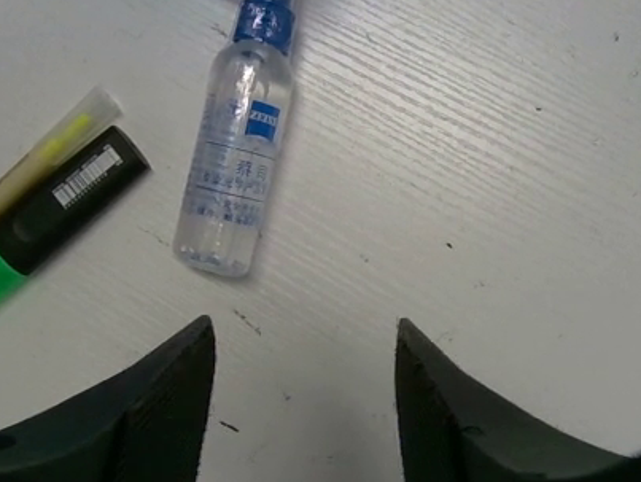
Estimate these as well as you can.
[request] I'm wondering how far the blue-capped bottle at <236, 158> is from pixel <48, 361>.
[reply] 13 cm
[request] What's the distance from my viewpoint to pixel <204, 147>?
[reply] 24 cm
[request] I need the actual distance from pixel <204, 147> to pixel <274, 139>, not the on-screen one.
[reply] 3 cm
